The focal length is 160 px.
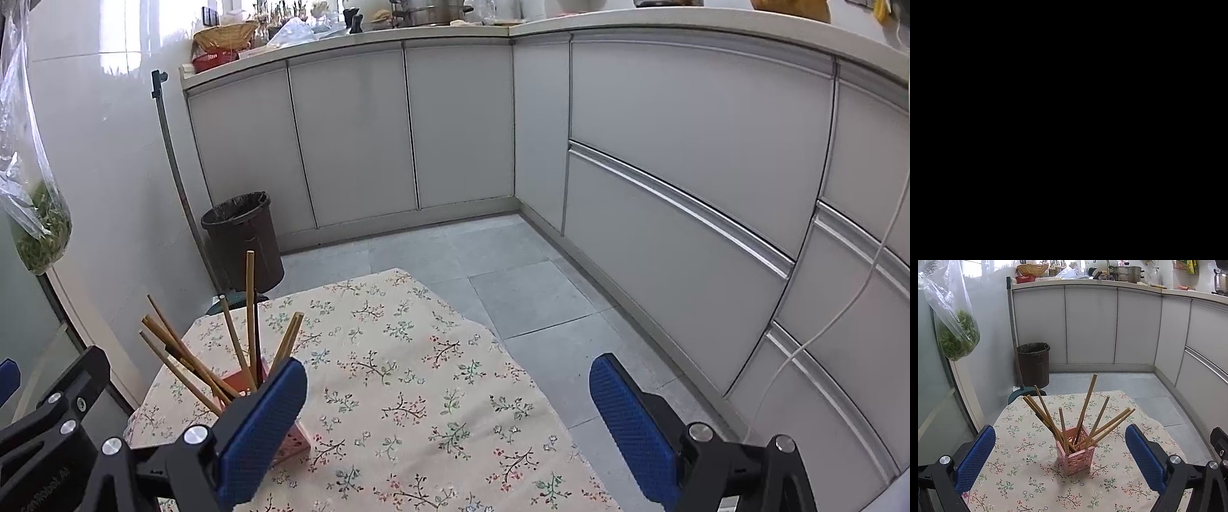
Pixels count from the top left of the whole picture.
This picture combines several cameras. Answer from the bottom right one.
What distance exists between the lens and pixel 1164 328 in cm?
109.9

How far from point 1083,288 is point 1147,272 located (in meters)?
0.967

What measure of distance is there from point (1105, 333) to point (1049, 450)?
1.041 meters

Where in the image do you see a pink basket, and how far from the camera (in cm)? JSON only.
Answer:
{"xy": [1077, 455], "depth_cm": 31.0}

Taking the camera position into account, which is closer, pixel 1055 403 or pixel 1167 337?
pixel 1055 403

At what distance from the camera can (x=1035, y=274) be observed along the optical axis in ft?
3.451

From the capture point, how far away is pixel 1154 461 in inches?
2.88

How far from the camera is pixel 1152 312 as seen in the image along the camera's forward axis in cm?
109.7

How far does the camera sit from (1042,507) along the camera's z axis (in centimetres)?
27.7

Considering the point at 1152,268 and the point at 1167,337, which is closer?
the point at 1167,337

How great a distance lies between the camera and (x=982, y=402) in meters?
0.690

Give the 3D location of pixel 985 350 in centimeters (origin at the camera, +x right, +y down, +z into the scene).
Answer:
(-44.9, -18.0, 71.7)

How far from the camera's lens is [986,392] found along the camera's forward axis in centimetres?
73.7

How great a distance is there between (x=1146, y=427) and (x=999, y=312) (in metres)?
0.988

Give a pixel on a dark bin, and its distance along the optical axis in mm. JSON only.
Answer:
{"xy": [1034, 364], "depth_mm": 1060}

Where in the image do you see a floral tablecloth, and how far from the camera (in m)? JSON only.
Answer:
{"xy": [1036, 497], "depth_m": 0.297}

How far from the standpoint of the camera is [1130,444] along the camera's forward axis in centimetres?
10.7

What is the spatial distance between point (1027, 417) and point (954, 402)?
25.5 centimetres

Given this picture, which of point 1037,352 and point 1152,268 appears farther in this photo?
point 1152,268

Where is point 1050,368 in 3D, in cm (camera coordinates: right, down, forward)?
(-19.3, -15.2, 136.5)
